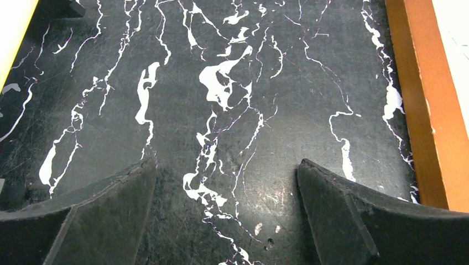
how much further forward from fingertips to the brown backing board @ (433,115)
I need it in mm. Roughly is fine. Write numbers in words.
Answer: seventeen millimetres
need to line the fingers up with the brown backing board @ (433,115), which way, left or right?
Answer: right
